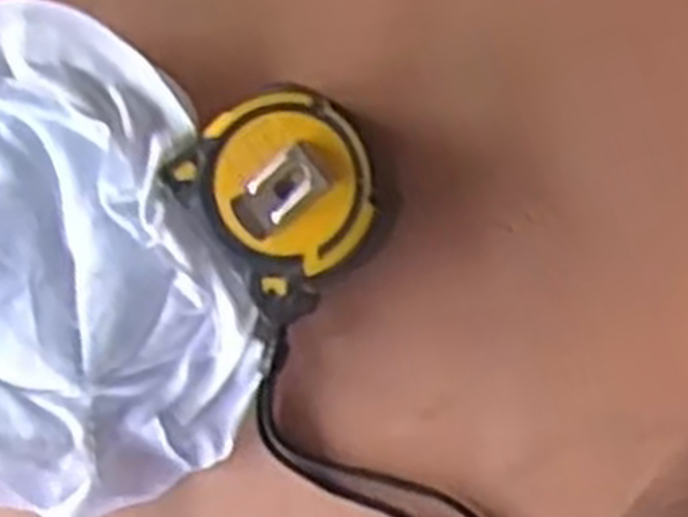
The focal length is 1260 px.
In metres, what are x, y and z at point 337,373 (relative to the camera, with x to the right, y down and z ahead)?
(-0.002, 0.041, 0.450)

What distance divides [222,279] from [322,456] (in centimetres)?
7.1

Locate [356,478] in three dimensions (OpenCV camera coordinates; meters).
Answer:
(0.005, 0.077, 0.443)

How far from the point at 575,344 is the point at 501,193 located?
5.8cm

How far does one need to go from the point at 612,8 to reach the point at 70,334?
22.1 cm

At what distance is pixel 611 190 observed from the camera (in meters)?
0.428

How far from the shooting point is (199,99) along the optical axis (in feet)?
1.475

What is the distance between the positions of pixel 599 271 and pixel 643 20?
0.283 ft

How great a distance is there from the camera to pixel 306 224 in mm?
419

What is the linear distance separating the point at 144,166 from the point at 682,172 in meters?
0.185

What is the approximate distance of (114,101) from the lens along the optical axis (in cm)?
45.1

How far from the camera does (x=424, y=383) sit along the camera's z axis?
44.5cm

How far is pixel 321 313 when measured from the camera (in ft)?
1.482

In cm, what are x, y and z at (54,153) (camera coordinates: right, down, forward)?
(-10.4, -3.8, 45.9)

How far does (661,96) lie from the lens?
42.4 cm

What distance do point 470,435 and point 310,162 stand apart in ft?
0.362

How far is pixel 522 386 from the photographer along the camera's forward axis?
0.434 meters

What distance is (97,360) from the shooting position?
45.4 centimetres
